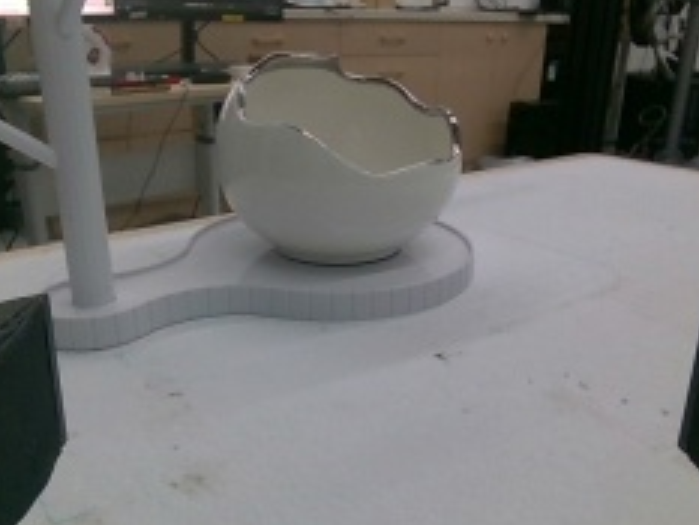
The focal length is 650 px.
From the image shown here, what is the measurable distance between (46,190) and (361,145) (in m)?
1.516

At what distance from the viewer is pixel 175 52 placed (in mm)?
1946

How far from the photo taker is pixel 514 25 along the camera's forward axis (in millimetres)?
3110

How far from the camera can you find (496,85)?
10.384ft

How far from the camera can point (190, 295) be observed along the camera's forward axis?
0.308 meters

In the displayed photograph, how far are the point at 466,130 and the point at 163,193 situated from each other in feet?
5.516

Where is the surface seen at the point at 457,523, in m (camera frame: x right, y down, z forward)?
(0.029, 0.072, 0.178)

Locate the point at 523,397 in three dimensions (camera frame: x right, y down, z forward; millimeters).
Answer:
(65, 51, 246)

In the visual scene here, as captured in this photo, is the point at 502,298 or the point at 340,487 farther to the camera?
the point at 502,298

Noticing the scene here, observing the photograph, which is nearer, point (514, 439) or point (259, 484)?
point (259, 484)

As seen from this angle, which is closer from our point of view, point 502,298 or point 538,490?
point 538,490

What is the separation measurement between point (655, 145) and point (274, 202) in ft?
12.368

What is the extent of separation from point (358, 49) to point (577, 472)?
262.7 cm

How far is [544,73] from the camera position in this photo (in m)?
3.323

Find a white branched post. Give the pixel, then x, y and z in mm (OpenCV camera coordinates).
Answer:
(64, 109), at (-119, -64, 265)

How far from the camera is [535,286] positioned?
0.359m

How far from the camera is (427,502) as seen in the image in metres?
0.186

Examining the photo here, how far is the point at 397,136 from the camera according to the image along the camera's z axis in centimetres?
39.1
